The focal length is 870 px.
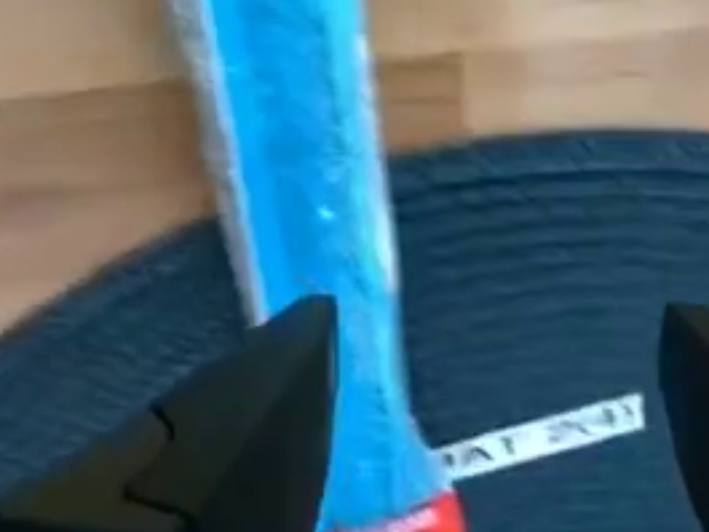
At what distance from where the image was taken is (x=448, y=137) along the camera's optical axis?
0.166 m

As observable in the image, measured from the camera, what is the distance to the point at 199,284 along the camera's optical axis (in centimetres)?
16.9

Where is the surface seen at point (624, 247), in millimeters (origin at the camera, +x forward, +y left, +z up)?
(178, -57, 4)

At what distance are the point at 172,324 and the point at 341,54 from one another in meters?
0.064

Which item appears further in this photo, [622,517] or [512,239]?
[622,517]

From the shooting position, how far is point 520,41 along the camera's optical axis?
161 mm

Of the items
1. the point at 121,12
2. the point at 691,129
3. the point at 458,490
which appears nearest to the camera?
the point at 121,12

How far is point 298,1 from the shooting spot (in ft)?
0.451

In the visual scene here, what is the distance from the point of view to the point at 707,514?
9.1 cm

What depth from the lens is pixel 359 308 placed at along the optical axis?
15.2cm

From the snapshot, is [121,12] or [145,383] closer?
[121,12]

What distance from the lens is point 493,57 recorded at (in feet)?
0.530

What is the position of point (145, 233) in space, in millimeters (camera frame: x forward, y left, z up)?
(166, 38, 6)

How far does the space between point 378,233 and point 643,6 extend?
69mm

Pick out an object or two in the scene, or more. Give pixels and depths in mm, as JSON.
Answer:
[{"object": "blue bar", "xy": [292, 161], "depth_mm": 142}]

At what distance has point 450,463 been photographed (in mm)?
191

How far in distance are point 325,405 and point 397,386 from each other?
6.2cm
